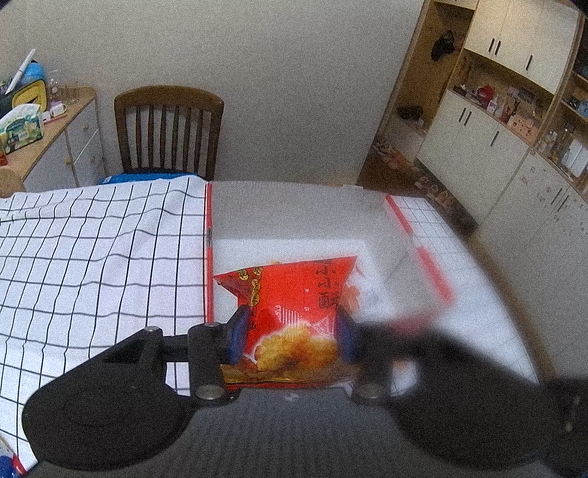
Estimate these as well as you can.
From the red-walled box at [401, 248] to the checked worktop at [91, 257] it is 460 millimeters.
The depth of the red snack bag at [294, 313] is 134 millimeters.
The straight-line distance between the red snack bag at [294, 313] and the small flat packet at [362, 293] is 247 millimeters.
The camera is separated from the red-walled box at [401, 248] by 378 millimeters.
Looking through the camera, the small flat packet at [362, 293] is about 360 millimeters away.
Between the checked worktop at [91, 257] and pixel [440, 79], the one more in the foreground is the checked worktop at [91, 257].
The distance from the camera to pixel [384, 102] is 1120 millimeters.
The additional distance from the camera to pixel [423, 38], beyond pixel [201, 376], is 1943 millimeters.
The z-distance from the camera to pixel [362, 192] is 404 millimeters.
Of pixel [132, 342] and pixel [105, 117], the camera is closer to pixel [132, 342].
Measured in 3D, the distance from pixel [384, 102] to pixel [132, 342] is 1356 millimeters.
